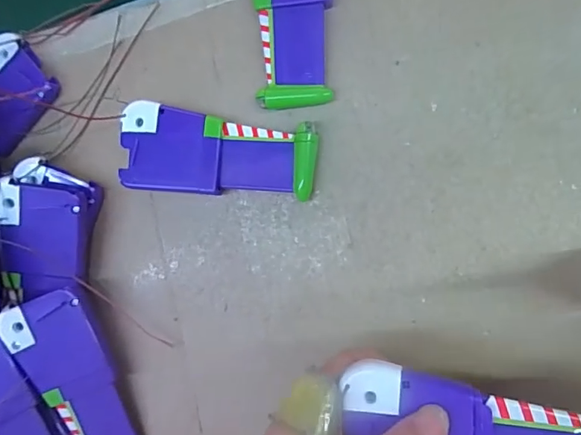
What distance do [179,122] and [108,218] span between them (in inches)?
3.32

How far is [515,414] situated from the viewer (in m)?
0.171

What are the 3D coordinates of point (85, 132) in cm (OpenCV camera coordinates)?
(-13.3, -5.6, 30.5)

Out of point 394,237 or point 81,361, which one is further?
point 81,361

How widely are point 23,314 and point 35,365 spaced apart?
0.032 m

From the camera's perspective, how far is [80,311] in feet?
0.906

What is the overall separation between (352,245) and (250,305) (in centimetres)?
7.1

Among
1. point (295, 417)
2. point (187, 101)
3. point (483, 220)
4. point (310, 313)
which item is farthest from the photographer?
point (187, 101)

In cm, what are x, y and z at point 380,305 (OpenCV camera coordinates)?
(5.1, 4.9, 24.0)

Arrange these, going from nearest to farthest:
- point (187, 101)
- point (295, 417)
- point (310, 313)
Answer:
point (295, 417) < point (310, 313) < point (187, 101)

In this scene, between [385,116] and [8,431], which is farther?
[8,431]

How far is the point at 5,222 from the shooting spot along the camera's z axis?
10.89 inches

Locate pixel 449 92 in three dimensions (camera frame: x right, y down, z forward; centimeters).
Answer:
(8.7, -6.8, 23.0)

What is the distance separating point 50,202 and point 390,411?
0.223m

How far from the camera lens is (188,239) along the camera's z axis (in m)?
0.280

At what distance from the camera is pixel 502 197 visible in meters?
0.221

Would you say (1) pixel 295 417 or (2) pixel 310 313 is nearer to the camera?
(1) pixel 295 417

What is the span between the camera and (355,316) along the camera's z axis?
0.244 metres

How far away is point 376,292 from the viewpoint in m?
0.241

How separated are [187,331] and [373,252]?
4.99 inches

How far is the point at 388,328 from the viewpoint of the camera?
0.780 feet

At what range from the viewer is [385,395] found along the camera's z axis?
18.3 cm

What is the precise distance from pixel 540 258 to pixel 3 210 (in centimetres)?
30.1
